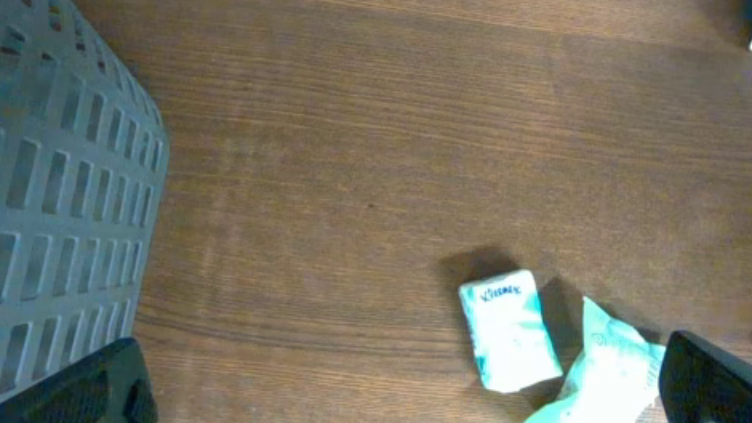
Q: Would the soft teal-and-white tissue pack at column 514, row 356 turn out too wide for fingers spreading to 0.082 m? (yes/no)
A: no
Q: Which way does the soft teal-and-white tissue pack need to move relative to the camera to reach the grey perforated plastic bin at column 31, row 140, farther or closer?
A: closer
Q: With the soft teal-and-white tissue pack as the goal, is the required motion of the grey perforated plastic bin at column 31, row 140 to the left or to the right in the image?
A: right
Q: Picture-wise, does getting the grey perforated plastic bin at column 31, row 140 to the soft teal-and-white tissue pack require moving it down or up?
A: down
